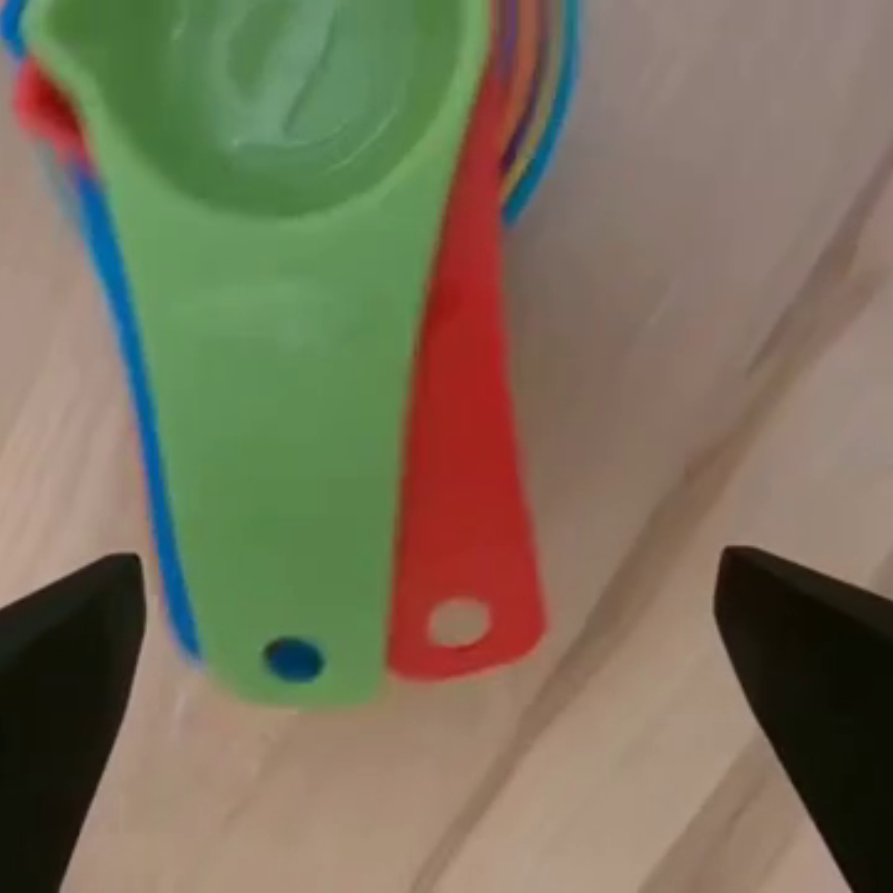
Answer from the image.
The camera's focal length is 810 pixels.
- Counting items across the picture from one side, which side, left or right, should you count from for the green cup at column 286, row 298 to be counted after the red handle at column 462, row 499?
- Right
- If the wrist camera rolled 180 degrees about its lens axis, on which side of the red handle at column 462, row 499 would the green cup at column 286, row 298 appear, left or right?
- Right
